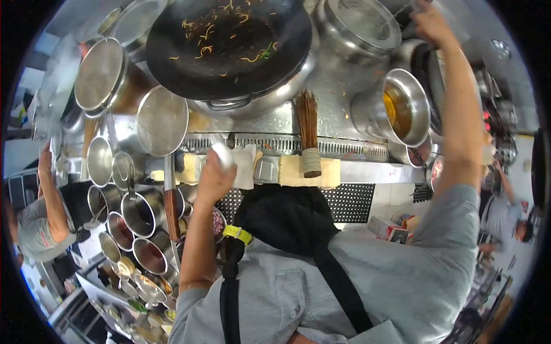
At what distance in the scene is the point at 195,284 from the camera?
0.971 ft

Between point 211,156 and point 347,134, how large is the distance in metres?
0.471

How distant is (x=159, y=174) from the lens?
494 millimetres

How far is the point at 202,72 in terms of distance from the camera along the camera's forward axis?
15.40 inches

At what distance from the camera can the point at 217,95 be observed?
35.7cm

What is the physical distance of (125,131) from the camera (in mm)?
474

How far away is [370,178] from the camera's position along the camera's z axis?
59.0cm

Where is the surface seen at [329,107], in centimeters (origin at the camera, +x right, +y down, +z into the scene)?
(19.0, -23.2, 57.6)

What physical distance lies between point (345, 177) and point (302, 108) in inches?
10.52

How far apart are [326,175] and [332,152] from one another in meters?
0.119

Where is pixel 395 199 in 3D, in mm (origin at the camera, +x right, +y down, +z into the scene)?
(1200, 271, 1455)

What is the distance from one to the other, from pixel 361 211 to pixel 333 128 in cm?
109.9

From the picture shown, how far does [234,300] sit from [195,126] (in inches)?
21.12

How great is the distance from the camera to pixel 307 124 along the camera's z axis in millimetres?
508

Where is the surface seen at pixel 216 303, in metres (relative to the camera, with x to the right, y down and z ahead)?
(-0.079, 0.176, 0.178)

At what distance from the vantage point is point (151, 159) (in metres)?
0.491

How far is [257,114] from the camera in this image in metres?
0.557

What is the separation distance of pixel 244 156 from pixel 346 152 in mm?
368
